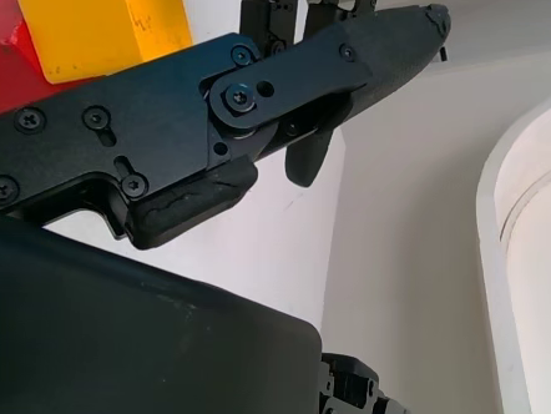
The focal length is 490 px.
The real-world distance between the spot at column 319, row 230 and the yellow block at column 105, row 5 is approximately 63 cm.
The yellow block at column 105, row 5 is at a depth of 19 cm.
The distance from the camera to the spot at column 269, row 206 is 60 cm.
